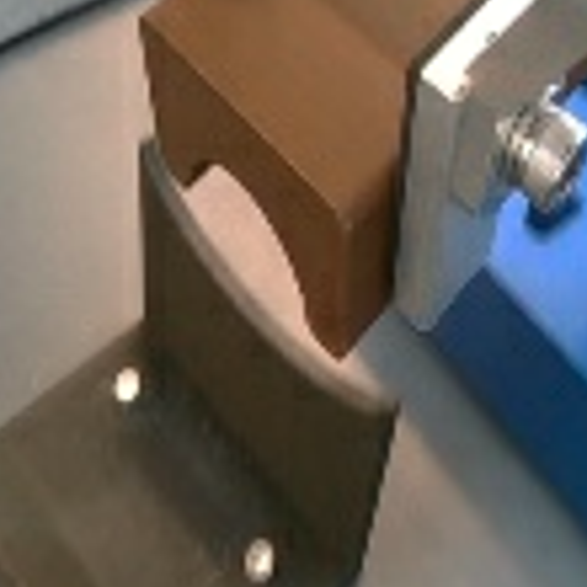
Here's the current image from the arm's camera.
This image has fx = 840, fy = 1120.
* **lens-to-point at 584,472 distance:** 0.316m
* **the point at 509,98 z-depth:** 0.107m
* **range to the point at 178,136:** 0.152m
* **the point at 498,296 camera range:** 0.325m
* **measured depth of the point at 429,29:** 0.133m
* **depth reading for the point at 552,18:** 0.111m
* **camera range to the point at 392,88:** 0.128m
